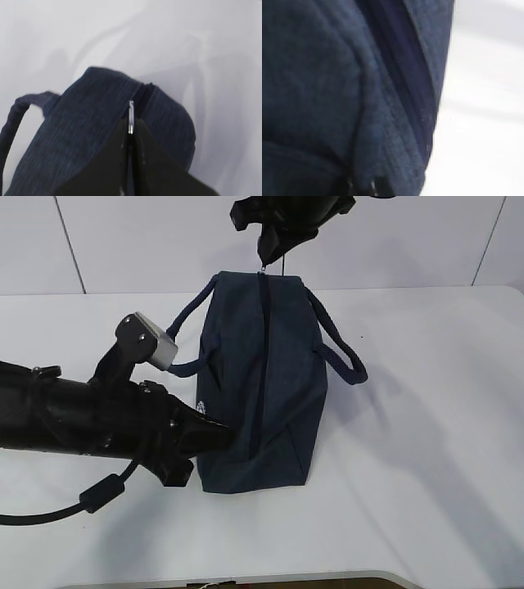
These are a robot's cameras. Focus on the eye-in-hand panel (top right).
From the viewpoint of this photo, the spot at pixel column 495, row 115 is 300 millimetres away.
From the spot at pixel column 495, row 115 to the spot at pixel column 519, row 155 it is 33 millimetres.
The camera is separated from the spot at pixel column 495, row 152 by 281 millimetres.
The camera sees the spot at pixel column 511, row 77 at a depth of 328 millimetres.
Between the spot at pixel column 442, row 118 and the spot at pixel column 487, row 57, the one that comes first in depth is the spot at pixel column 442, row 118.
The distance separating the spot at pixel column 487, row 57 and the spot at pixel column 511, row 77 is roughly 25 millimetres.
The depth at the spot at pixel column 510, row 71 is 331 millimetres.
